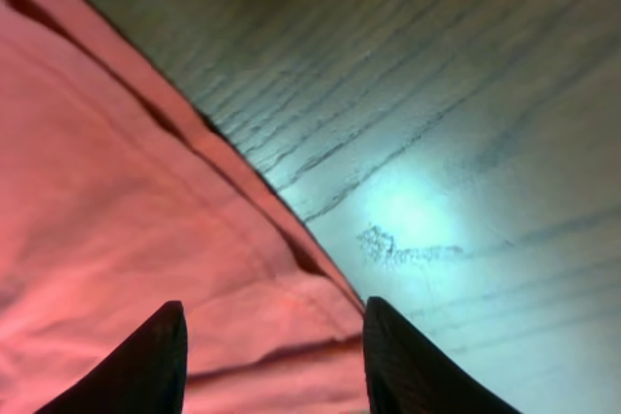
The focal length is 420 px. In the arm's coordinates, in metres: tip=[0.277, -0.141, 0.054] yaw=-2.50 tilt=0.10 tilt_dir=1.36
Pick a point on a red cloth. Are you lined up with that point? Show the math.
Red cloth: pixel (60, 214)
Where the gripper would land: (286, 186)
Error right in the image ≈ -0.092 m
Error up in the image ≈ -0.019 m
Image right, in the arm's axes = (cos(yaw), sin(yaw)) = (cos(-2.50), sin(-2.50)) = (-0.801, -0.598)
Image up, in the arm's axes = (-sin(yaw), cos(yaw)) = (0.598, -0.801)
Move = error right × image right + error up × image up = -0.092 × (-0.801, -0.598) + (-0.019) × (0.598, -0.801) = (0.062, 0.070) m
New position = tip + move = (0.277, -0.141) + (0.062, 0.070) = (0.339, -0.071) m
Distance to move = √(0.062² + 0.070²) = 0.094 m
Lined up (within 0.02 m)? 0.094 ≥ 0.02, so no
